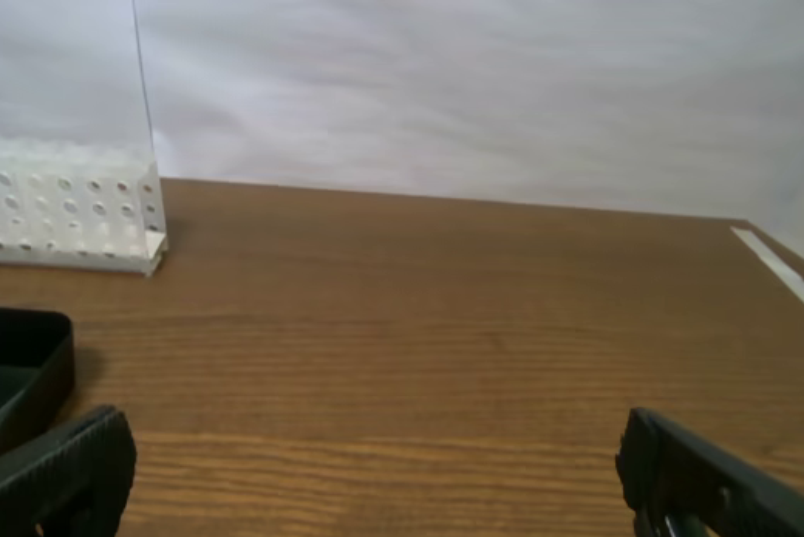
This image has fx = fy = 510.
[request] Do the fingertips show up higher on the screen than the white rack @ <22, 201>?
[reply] No.
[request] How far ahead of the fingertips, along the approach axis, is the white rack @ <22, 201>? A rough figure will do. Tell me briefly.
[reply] About 0.31 meters along the axis.
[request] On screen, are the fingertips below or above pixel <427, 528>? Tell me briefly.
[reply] The fingertips appear above pixel <427, 528> in the picture.
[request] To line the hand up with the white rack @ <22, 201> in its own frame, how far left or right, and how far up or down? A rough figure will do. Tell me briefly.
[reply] The gripper should go 0.29 meters left and 0.06 meters down.
